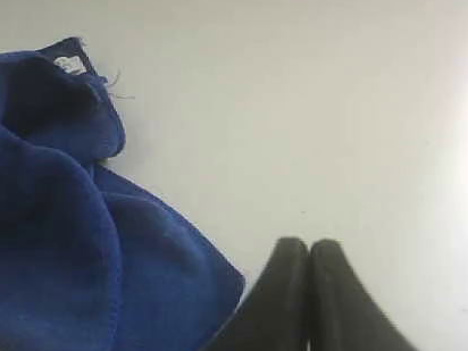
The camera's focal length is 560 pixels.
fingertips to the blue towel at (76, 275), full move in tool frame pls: Left: 4.8 inches, down: 4.1 inches and forward: 6.2 inches
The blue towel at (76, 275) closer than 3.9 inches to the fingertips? No
